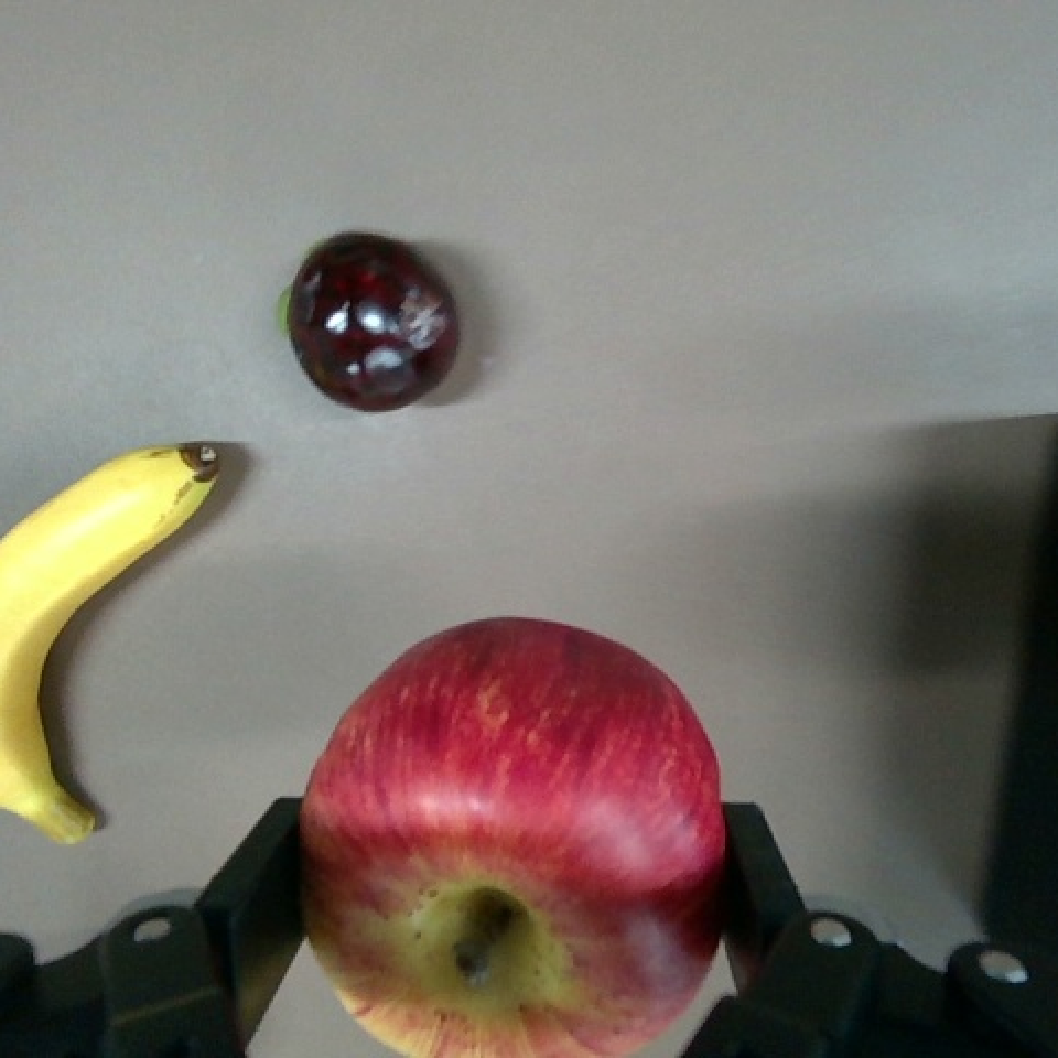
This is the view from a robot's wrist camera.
**Suppose we store range-from-camera for the apple seen at x=514, y=810 and the dark maroon round fruit seen at x=369, y=314. Which gets the minimum of the two ranges, the dark maroon round fruit seen at x=369, y=314 or the apple seen at x=514, y=810?**
The apple.

**Scanning this photo from top to bottom, which of the apple seen at x=514, y=810 or the dark maroon round fruit seen at x=369, y=314 do you reach last?**
The apple.

**To move the dark maroon round fruit seen at x=369, y=314 toward the frame edge it is already nearest, should the wrist yaw left or right?**
Right.

